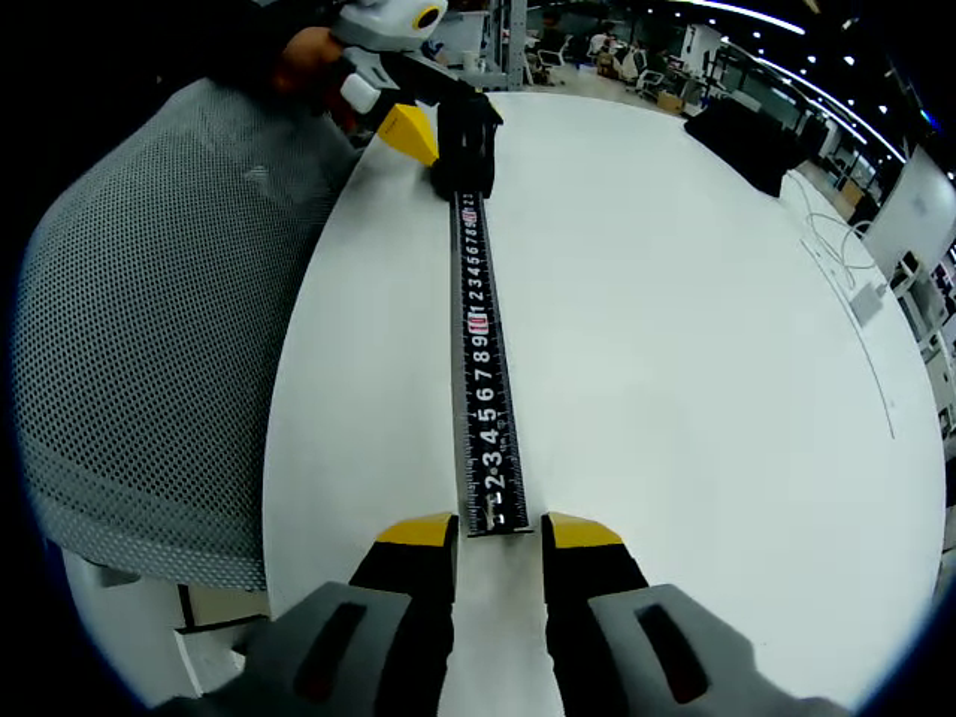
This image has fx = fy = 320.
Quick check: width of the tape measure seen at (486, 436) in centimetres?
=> 2.6 centimetres
